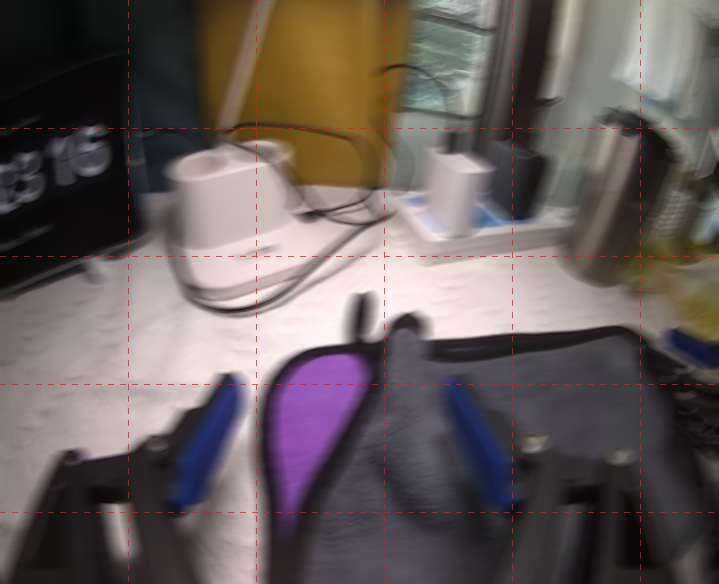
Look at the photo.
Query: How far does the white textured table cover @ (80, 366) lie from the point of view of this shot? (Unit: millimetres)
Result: 142 mm.
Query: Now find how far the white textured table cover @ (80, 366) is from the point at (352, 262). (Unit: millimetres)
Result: 208 mm.
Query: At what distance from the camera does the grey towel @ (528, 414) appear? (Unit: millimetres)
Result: 153 mm.
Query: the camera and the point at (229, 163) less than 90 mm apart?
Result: Nope.
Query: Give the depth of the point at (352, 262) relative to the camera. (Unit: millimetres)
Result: 242 mm.
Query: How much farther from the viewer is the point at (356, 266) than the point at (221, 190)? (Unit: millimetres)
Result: 41 mm.
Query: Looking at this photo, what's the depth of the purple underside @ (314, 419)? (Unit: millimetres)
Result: 148 mm.
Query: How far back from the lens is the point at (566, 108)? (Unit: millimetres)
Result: 1528 mm.
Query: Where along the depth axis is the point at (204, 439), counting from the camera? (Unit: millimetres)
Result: 76 mm.
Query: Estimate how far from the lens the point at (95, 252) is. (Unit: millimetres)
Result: 196 mm.
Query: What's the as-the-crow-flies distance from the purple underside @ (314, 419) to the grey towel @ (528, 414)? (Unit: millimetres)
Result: 116 mm.
